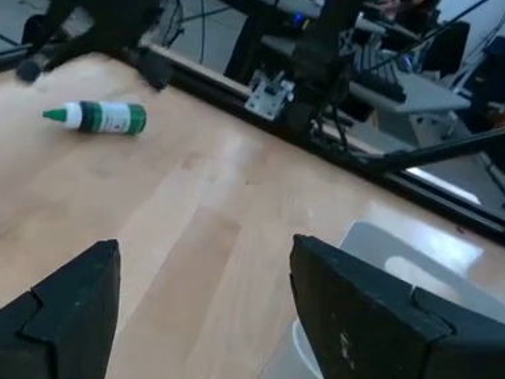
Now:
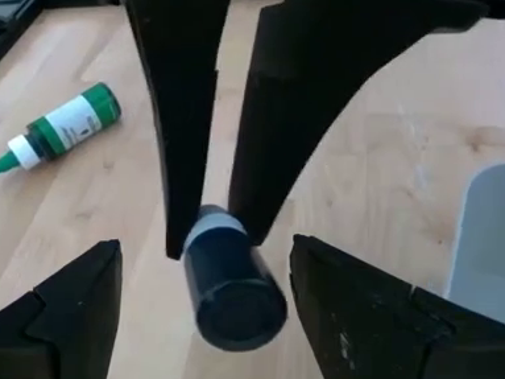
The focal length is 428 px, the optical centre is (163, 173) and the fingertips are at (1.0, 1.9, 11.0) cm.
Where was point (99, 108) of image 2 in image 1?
[133, 119]
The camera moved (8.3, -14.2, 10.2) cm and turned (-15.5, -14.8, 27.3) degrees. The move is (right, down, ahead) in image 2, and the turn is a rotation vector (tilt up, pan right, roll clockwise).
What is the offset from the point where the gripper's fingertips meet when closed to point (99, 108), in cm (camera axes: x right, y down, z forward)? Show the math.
In image 1: (133, 119)
Lens distortion: small
With the camera's turn undone = (133, 119) rotated by (15.5, 14.8, -27.3) degrees = (190, -8)
Disparity in y = -8 - 108 = -116 px
Pixels from centre = -8 - 173 = -181 px
Depth = (focal length * move down - pixels from centre * move ahead) / disparity = (428 * (-14.2) - (-181) * 10.2) / (-116) = (-6077.6 - (-1846.2)) / (-116) = -4231.4 / (-116) = 36.5 cm
Right of the camera = (x - centre x) * depth / focal length = (99 - 163) * 36.5 / 428 = -5.5 cm
Down from the camera = (y - centre y) * depth / focal length = (108 - 173) * 36.5 / 428 = -5.5 cm
Offset = (right, down, depth) - fingertips = (-5.5, -5.5, 36.5) - (1.0, 1.9, 11.0) = (-6.5, -7.4, 25.5) cm
Between the fingers? no
